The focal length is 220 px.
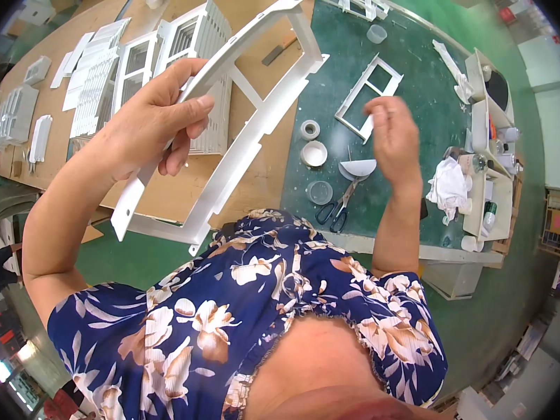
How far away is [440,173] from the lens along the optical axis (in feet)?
2.015

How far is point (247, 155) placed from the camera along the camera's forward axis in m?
0.251

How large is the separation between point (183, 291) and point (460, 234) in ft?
3.351

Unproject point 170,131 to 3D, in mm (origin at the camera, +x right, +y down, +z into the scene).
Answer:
(-79, -57, 133)

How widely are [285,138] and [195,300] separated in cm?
49.2

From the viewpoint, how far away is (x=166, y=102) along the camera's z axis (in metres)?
0.132

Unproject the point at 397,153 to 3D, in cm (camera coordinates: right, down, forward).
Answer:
(13.4, -6.5, 21.3)

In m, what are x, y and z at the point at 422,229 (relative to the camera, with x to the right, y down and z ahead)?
(0.522, 0.071, 0.661)

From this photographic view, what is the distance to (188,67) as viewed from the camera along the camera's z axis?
5.49 inches

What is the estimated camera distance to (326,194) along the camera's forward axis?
1.874 ft

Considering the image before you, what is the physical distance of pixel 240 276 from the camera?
229 mm

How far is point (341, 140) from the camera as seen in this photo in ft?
1.948

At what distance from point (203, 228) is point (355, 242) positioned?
1.649 ft

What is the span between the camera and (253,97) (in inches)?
8.51

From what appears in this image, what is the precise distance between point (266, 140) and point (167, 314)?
0.498 m

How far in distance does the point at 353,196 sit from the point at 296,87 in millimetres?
430

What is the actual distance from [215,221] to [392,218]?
1.516ft

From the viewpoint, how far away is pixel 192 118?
0.485 feet
